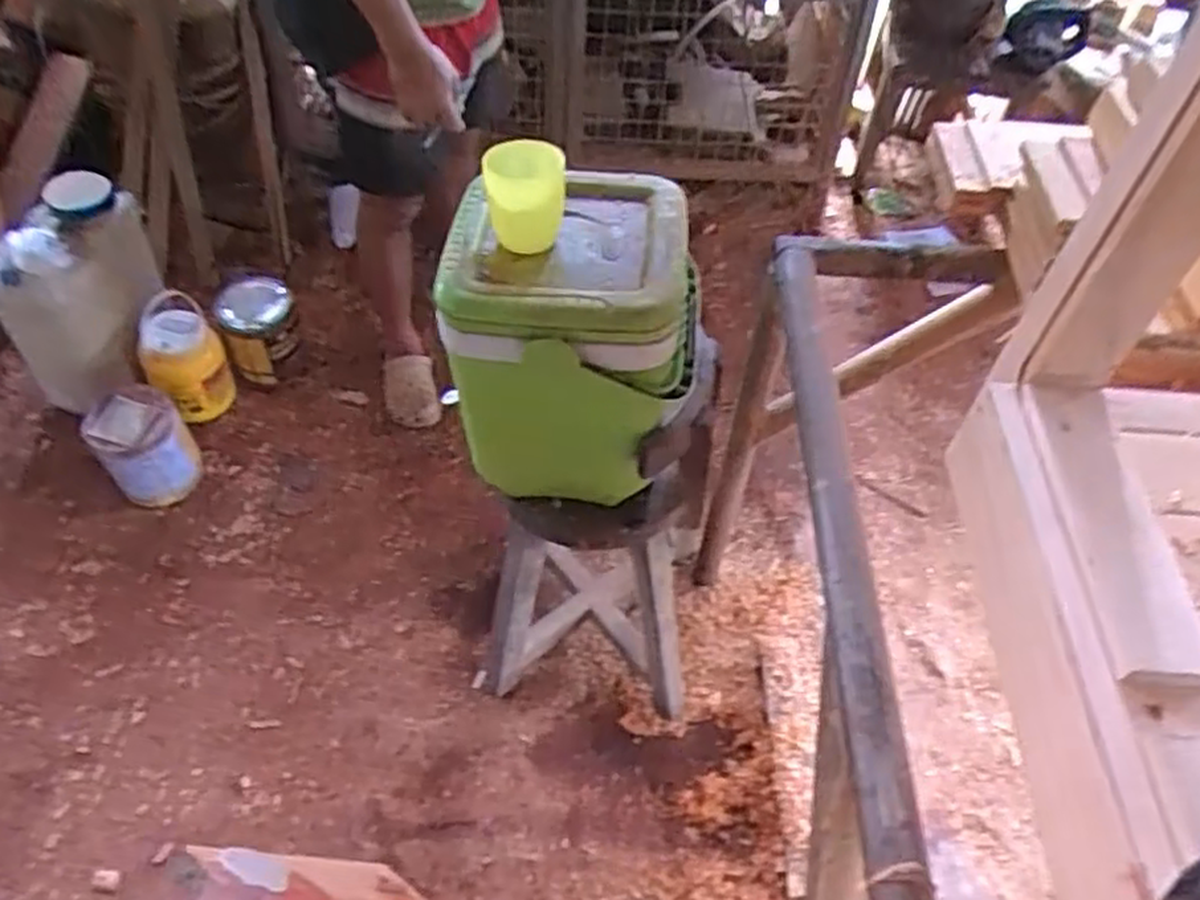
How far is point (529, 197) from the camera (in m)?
0.852
